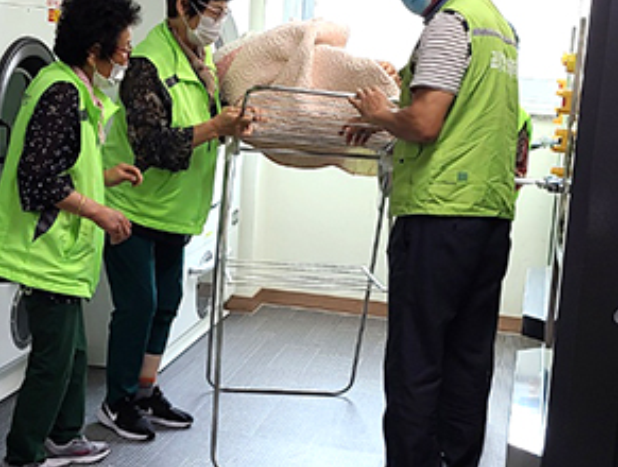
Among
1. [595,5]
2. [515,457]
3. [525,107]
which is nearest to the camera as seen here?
[595,5]

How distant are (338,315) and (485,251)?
263cm

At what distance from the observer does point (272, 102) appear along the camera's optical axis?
3028mm

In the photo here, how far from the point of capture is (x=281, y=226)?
5.50 m

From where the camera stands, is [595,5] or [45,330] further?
[45,330]

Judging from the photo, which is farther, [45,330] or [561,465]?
[45,330]

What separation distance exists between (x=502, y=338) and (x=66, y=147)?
3.00 metres

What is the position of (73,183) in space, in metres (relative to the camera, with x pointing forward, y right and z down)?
(2.84, -0.66, -0.14)

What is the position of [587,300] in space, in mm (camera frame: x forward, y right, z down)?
(2150, 578, 137)

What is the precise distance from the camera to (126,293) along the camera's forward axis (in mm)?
3340

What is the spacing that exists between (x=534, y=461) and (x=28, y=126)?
1.56 meters

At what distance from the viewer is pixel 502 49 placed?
8.97ft

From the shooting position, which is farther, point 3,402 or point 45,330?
point 3,402

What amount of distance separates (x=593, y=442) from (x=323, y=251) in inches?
131

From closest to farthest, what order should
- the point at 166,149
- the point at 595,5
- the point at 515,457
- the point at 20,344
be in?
the point at 595,5
the point at 515,457
the point at 166,149
the point at 20,344

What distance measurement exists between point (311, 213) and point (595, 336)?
11.0ft

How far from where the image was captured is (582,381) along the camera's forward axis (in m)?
2.17

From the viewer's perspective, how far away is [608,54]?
6.73 feet

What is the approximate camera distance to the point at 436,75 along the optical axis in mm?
2664

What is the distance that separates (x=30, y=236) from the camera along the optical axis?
2.79 meters

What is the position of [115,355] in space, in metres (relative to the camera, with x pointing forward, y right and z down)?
(3.46, -0.65, 0.41)

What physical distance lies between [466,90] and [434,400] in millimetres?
844

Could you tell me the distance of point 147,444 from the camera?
349 centimetres
